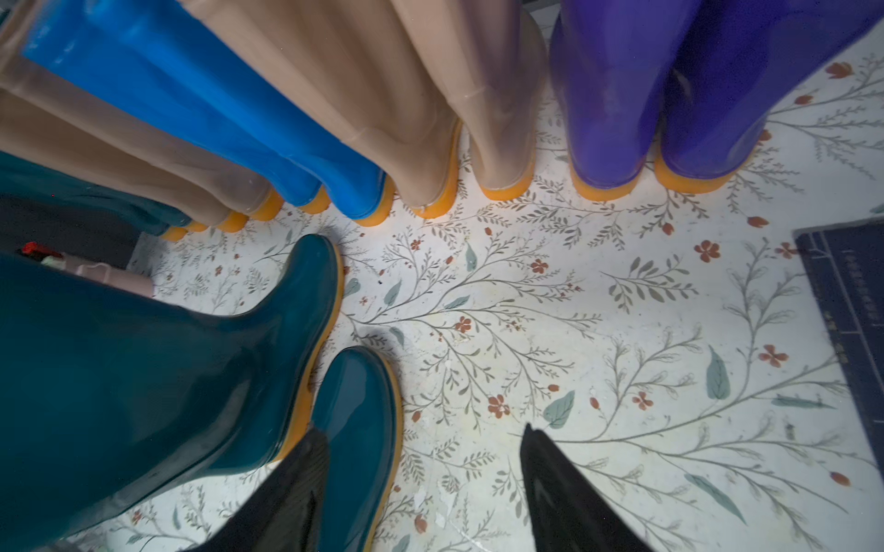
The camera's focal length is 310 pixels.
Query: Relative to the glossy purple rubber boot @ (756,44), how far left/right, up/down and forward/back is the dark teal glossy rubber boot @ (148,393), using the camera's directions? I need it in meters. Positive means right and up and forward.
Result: [-0.356, -0.185, +0.054]
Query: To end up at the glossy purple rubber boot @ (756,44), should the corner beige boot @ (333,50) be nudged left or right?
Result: right
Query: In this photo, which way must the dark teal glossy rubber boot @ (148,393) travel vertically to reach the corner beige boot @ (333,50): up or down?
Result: up
